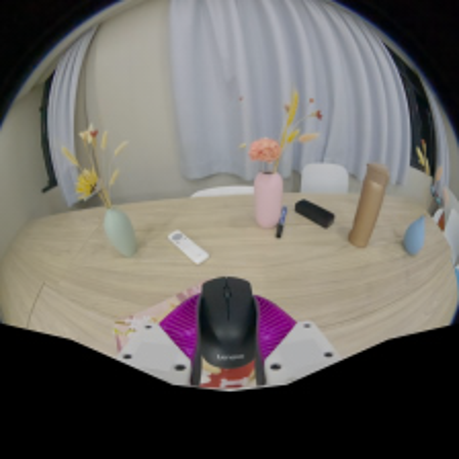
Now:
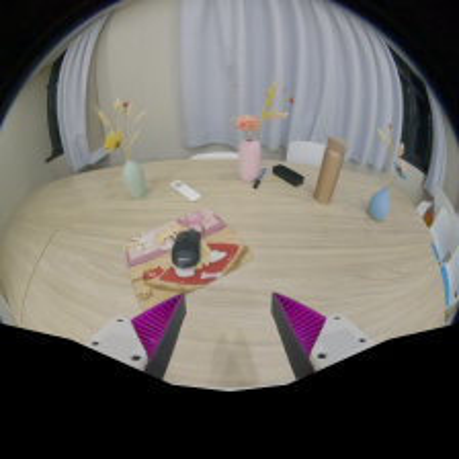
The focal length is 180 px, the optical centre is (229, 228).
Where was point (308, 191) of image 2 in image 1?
[341, 233]
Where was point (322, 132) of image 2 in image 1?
[336, 150]
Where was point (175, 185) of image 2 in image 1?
[173, 238]
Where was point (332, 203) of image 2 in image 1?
[370, 245]
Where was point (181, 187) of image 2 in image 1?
[181, 242]
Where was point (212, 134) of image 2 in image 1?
[215, 163]
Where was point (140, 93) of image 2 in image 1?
[131, 118]
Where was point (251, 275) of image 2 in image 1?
hidden
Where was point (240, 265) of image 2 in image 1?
hidden
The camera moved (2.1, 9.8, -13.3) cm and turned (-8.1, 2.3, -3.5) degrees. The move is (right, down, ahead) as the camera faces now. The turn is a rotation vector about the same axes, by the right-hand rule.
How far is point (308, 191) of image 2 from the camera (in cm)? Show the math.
Same point in image 1: (341, 233)
Lens distortion: too large to triangulate
Depth by eye: about 57.6 cm
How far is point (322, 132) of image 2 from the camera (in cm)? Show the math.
Same point in image 1: (336, 150)
Lens distortion: too large to triangulate
Depth by eye: about 94.9 cm
